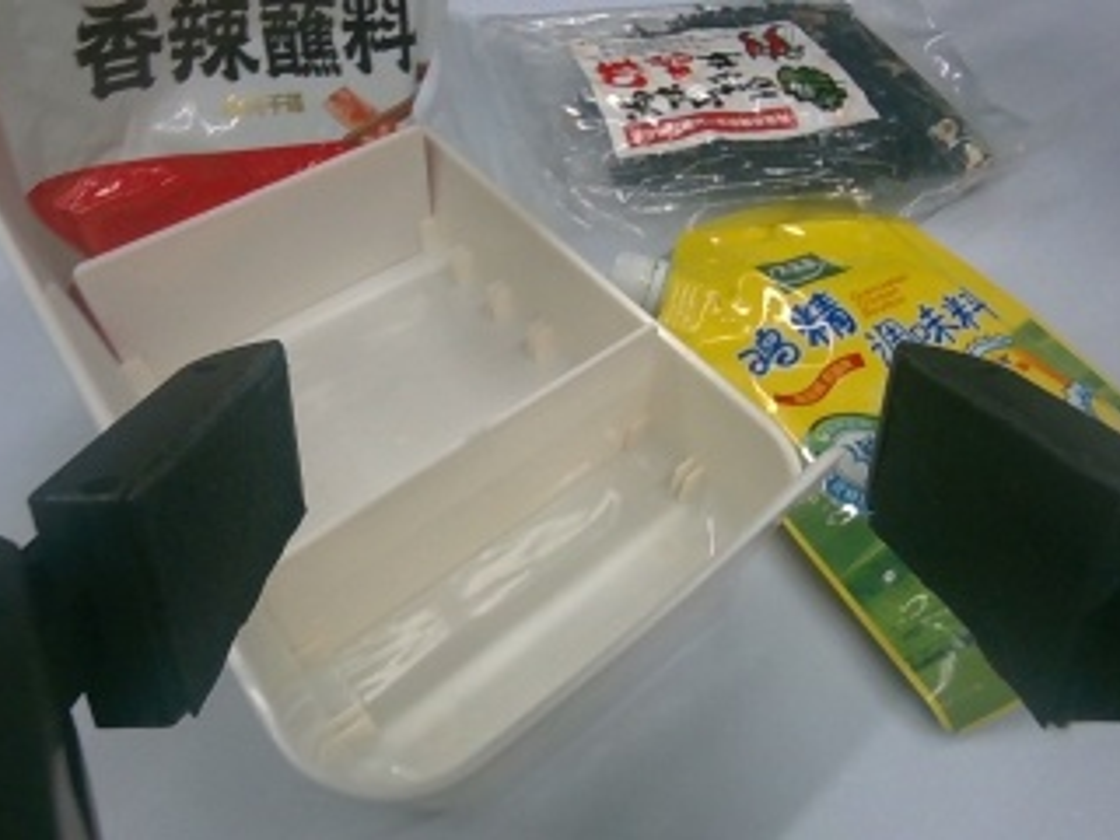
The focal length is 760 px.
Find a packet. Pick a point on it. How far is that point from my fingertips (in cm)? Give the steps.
Where the fingertips would meet: at (572, 387), depth ≈ 10.8 cm
Packet: at (176, 99), depth ≈ 22.7 cm
Ahead = object depth − fingertip depth = 22.7 − 10.8 = 11.9 cm
Right of the fingertips ≈ -11.4 cm
Down from the fingertips ≈ -9.2 cm
Straight-line distance = √(ahead² + right² + down²) = √(11.9² + (-11.4)² + (-9.2)²) = 18.9 cm
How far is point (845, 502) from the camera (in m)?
0.236
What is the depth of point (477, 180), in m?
0.270
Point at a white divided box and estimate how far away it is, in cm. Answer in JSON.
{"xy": [547, 474], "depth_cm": 23.3}
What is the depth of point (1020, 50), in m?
0.436
